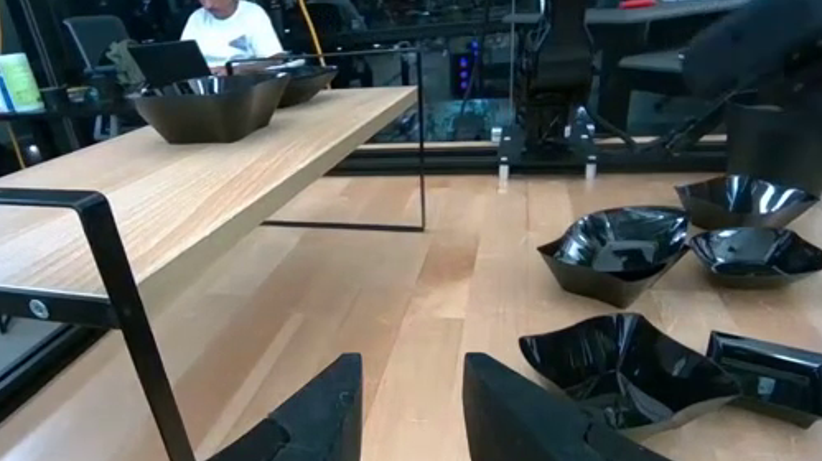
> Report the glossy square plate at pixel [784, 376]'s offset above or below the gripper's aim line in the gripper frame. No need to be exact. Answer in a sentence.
You'd move 98 mm down.
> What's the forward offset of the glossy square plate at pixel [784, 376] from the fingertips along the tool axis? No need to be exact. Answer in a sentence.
It's 173 mm.
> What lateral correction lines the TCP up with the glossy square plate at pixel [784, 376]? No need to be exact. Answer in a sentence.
That's 230 mm to the right.
